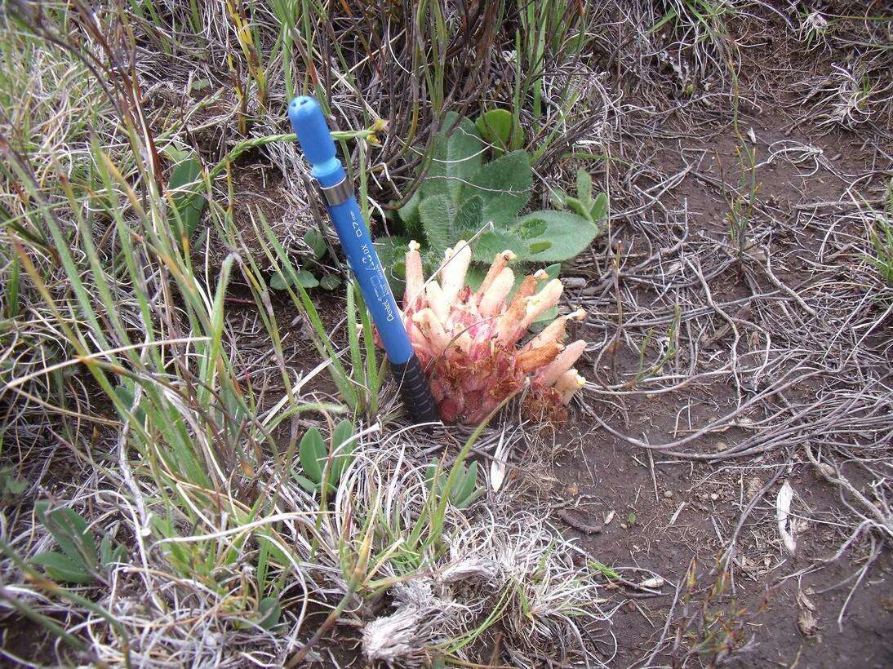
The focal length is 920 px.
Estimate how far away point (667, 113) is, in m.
0.52
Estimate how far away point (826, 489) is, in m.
0.38
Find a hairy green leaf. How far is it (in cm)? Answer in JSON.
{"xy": [558, 236], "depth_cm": 42.7}
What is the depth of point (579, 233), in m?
0.43
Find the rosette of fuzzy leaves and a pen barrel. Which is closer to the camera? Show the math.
Rosette of fuzzy leaves: at (481, 206), depth ≈ 42.0 cm
Pen barrel: at (361, 256), depth ≈ 31.5 cm
Depths: 31.5 < 42.0
Closer to the camera: pen barrel
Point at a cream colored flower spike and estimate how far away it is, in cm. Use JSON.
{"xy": [490, 338], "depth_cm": 36.3}
